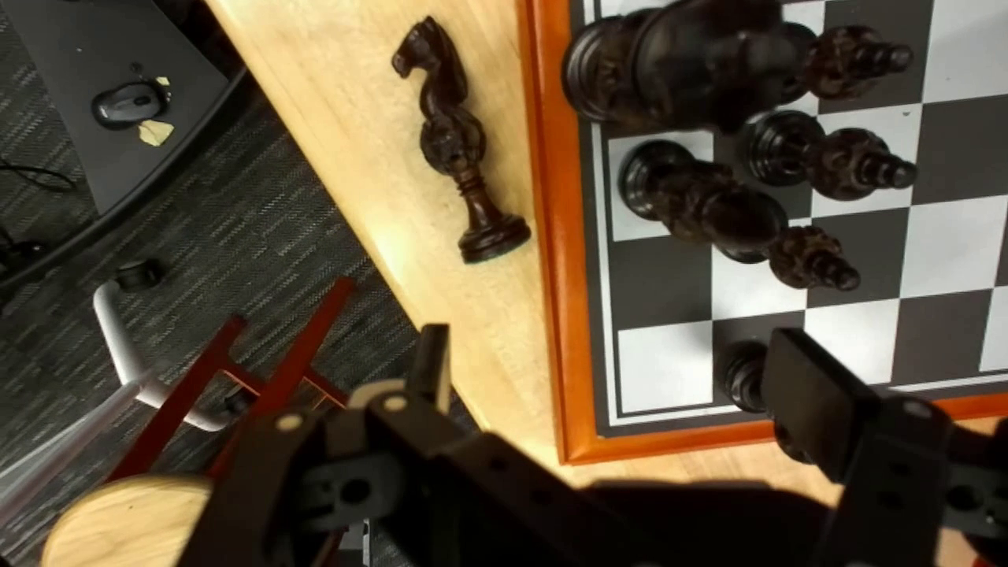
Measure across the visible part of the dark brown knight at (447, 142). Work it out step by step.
Real size ≈ 2.4 cm
Edge pixels: (422, 152), (482, 129)
Apparent size = sqrt((482 - 422)^2 + (152 - 129)^2) = 64 px
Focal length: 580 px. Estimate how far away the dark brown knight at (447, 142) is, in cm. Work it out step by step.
Depth = focal length * real size / apparent size = 580 * 2.4 / 64 = 21.8 cm
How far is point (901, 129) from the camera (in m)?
0.223
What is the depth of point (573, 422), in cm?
27.5
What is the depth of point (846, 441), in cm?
12.6
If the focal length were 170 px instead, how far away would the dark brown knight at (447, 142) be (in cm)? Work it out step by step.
Depth = focal length * real size / apparent size = 170 * 2.4 / 64 = 6.4 cm
